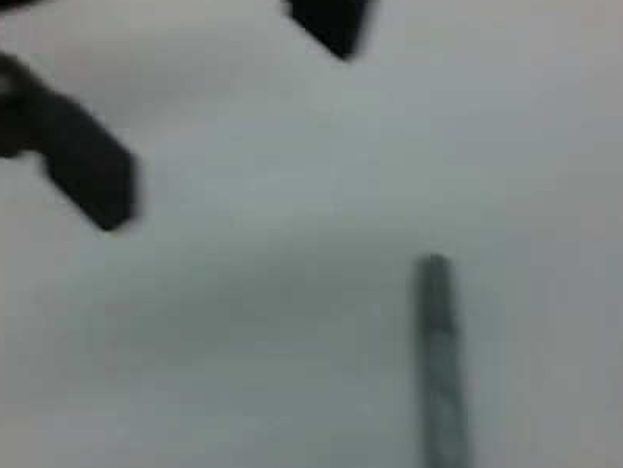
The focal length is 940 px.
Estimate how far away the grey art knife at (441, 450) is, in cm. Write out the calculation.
Real size ≈ 1.4 cm
Endpoints: (425, 452), (468, 448)
Apparent size = √((468 - 425)² + (452 - 448)²) = 43 px
Distance = focal length × real size / apparent size = 940 × 1.4 / 43 = 30.6 cm
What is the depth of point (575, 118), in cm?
39.0
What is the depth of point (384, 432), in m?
0.301
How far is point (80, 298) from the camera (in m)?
0.341
